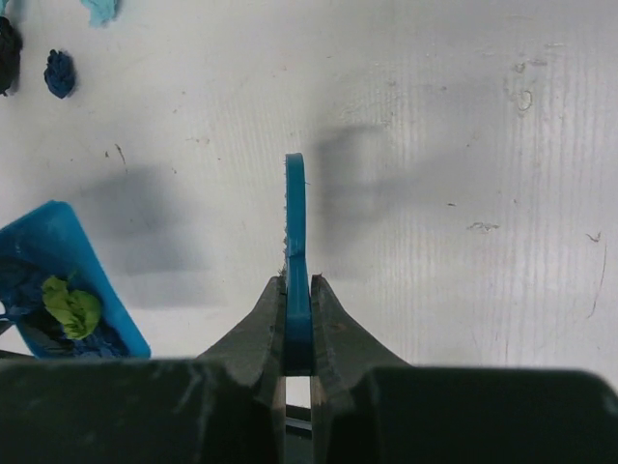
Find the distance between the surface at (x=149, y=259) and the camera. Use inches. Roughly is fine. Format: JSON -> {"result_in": 15}
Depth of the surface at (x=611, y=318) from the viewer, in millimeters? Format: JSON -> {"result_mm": 252}
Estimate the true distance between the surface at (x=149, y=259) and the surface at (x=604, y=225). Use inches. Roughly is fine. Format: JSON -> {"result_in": 14}
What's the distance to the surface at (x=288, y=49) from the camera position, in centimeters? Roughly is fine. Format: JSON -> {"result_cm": 27}
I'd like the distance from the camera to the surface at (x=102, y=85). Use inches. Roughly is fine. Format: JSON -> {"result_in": 13}
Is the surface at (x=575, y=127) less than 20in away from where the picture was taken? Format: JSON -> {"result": true}
